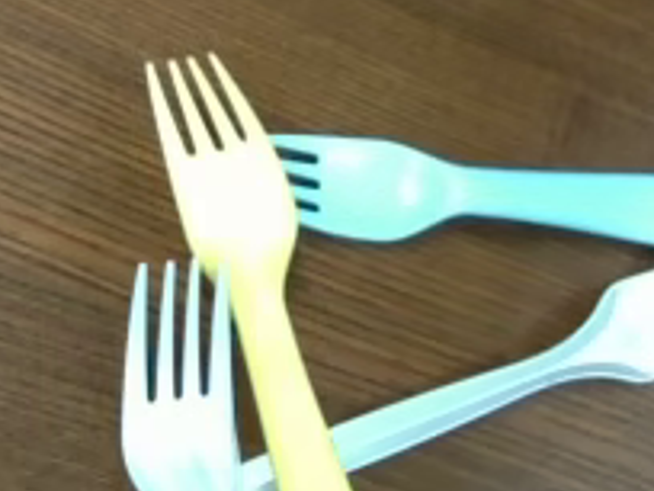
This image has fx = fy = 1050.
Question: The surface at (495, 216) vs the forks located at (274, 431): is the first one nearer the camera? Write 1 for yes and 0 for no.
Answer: 0

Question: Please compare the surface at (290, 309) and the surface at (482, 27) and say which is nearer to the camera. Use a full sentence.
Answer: Between the surface at (290, 309) and the surface at (482, 27), the one closer to the camera is the surface at (290, 309).

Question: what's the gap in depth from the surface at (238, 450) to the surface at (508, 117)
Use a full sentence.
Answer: In this image, the surface at (508, 117) is behind the surface at (238, 450) by roughly 5 cm.

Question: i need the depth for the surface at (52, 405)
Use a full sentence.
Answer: The distance between the lens and the surface at (52, 405) is 22 cm.

